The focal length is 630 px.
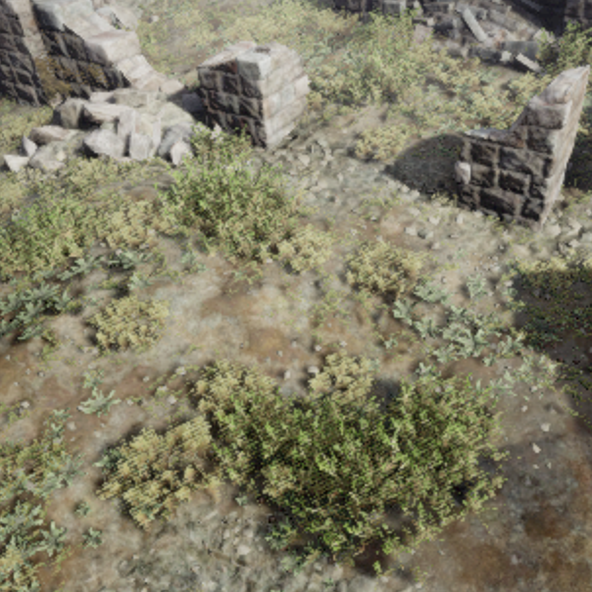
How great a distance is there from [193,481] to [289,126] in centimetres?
671

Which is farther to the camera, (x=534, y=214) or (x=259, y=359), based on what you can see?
(x=534, y=214)

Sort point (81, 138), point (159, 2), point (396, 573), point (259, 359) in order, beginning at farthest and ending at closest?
point (159, 2)
point (81, 138)
point (259, 359)
point (396, 573)

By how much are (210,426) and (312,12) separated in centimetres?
1086

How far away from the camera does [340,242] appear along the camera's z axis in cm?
878

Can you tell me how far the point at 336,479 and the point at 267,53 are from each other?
284 inches

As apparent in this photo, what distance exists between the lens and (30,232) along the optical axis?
8259 millimetres

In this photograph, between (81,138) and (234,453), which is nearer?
(234,453)

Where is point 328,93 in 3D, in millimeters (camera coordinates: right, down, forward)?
(642, -3709, 11721)

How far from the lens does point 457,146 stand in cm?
1007

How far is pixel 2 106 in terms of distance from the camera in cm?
1386

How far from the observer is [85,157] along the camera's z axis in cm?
1100

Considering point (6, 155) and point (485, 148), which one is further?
point (6, 155)

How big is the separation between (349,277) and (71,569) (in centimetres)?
461

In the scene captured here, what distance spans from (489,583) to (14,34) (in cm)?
1257

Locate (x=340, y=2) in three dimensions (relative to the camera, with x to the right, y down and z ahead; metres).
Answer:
(1.04, -6.51, 14.29)

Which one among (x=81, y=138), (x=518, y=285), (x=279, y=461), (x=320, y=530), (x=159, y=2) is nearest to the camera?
(x=320, y=530)

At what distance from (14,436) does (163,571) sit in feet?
7.30

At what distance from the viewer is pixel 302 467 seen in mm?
6318

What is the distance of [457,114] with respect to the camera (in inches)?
424

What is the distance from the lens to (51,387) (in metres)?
7.24

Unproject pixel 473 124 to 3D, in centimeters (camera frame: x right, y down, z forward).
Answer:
(305, -290, 1063)

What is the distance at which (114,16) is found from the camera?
50.1 feet
